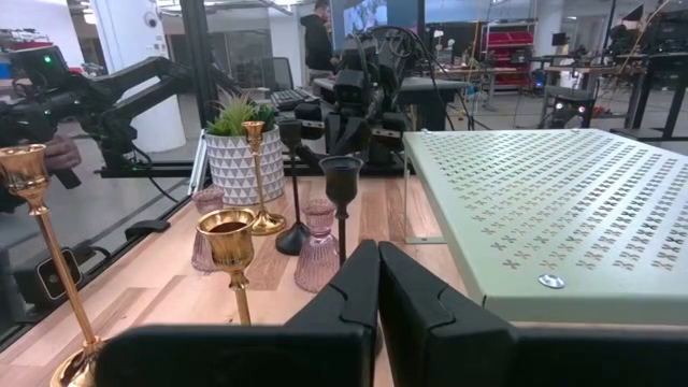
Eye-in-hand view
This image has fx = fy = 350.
Question: Which side of the fingers is the black candle stick holder located at x=340, y=167 on, and how far over?
Answer: left 1.4 cm

Question: Ignoring left-right and up-down, how far ahead of the fingers along the gripper's pointing direction is the black candle stick holder located at x=340, y=167?
Answer: 15.8 cm

Question: Give me the side offset to the gold holder located at x=23, y=166, measured from the fingertips.
Answer: left 21.4 cm

Question: How far does the gold holder located at x=23, y=166 lie from the point of view of this shot?
Answer: 21.9 cm

